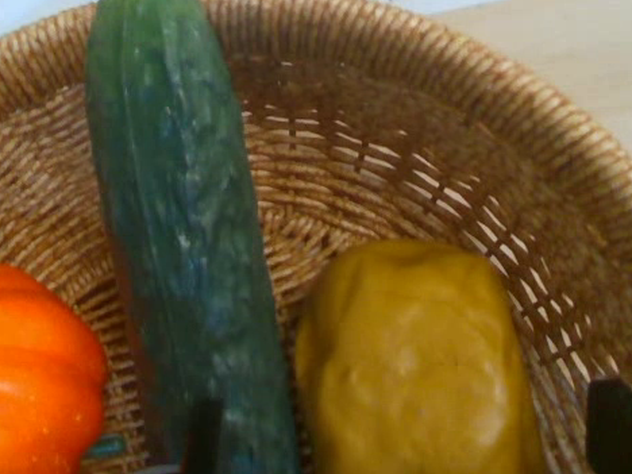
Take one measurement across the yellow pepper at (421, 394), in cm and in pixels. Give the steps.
True size ≈ 5.5 cm
Opposite edges: (302, 415), (528, 376)
Apparent size = √((528 − 302)² + (415 − 376)²) = 229 px
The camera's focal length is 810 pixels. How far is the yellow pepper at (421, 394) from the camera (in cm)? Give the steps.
Depth = focal length × true size ÷ apparent size = 810 × 5.5 ÷ 229 = 19.5 cm
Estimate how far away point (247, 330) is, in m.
0.191
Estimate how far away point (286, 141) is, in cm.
24.7
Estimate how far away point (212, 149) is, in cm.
18.5
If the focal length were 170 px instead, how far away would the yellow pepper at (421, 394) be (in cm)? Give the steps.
Depth = focal length × true size ÷ apparent size = 170 × 5.5 ÷ 229 = 4.1 cm
